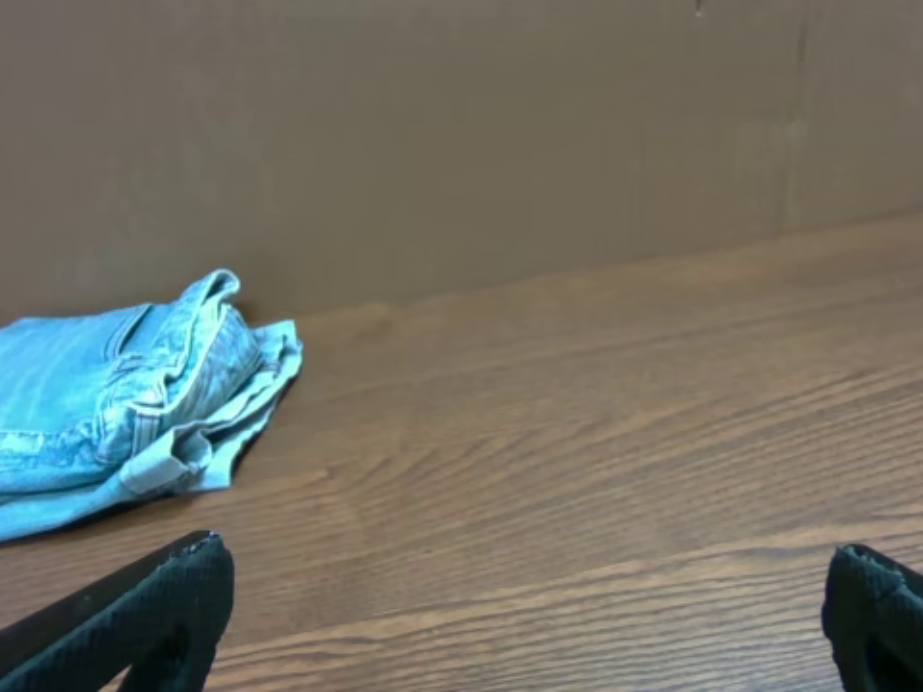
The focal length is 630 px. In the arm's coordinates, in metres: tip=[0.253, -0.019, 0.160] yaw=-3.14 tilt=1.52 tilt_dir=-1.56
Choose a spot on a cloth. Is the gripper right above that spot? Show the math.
Cloth: at (100, 410)
Spot straight below the gripper: below the image
Gap right in the image ≈ -0.303 m
Gap up in the image ≈ 0.270 m
Image right, in the arm's axes = (cos(yaw), sin(yaw)) = (cos(-3.14), sin(-3.14)) = (-1.000, -0.002)
Image up, in the arm's axes = (-sin(yaw), cos(yaw)) = (0.002, -1.000)
Move = gap right × image right + gap up × image up = -0.303 × (-1.000, -0.002) + 0.270 × (0.002, -1.000) = (0.304, -0.269) m
New position = tip + move = (0.253, -0.019) + (0.304, -0.269) = (0.557, -0.288) m
Length of the move = √(0.304² + (-0.269)²) = 0.406 m
Lined up (within 0.02 m)? 0.406 ≥ 0.02, so no
